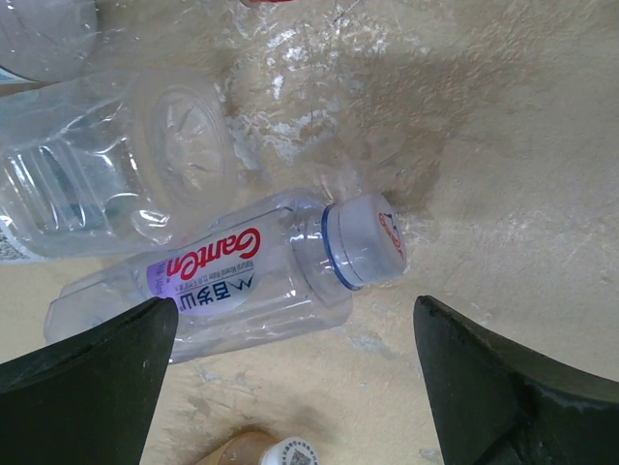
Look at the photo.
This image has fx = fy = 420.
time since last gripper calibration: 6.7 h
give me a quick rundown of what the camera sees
A clear bottle with a red Ganten logo lies on its side on a scuffed beige surface, next to a see-through container on the left. Part of another clear item is at the top left, and a brownish item with a white code-marked top is at the bottom. Two dark gripper fingers come in from the lower corners.

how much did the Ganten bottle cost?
Can't tell from the photo.

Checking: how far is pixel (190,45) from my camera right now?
~0.167 m.

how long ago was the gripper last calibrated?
It was last calibrated 6.7 h ago.

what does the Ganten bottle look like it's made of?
It looks like clear plastic.

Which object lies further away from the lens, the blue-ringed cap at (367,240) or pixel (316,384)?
Pixel (316,384).

